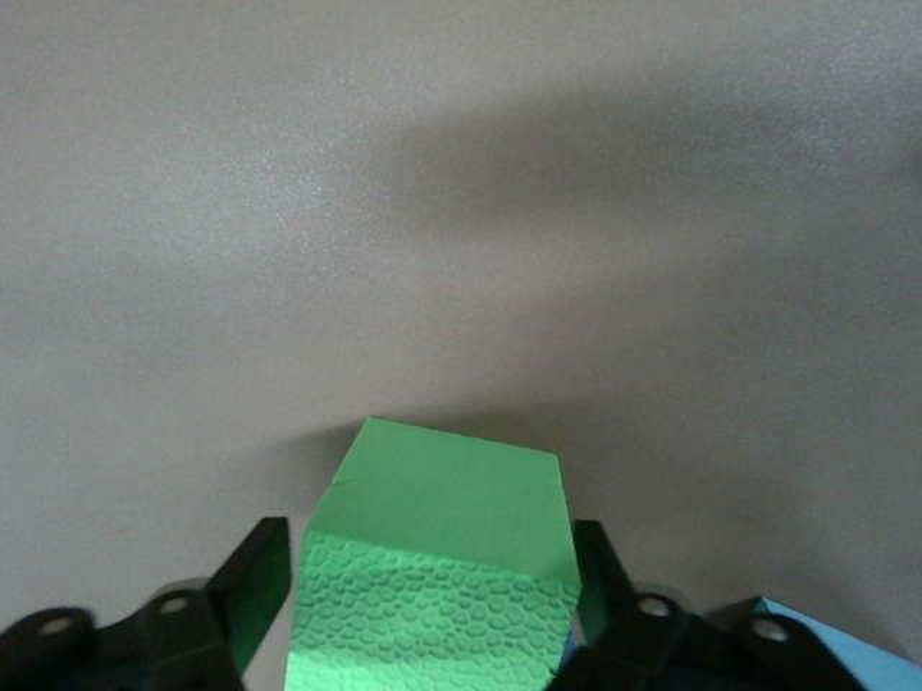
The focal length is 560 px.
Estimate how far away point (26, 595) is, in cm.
20.3
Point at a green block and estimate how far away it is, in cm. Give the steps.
Location: (440, 575)
Edge pixels: (305, 551), (578, 585)
Apparent size = √((578 - 305)² + (585 - 551)²) = 275 px
Real size ≈ 5.8 cm
Depth = focal length · real size / apparent size = 560 · 5.8 / 275 = 11.8 cm
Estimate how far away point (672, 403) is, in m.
0.167
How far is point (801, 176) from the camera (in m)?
0.147
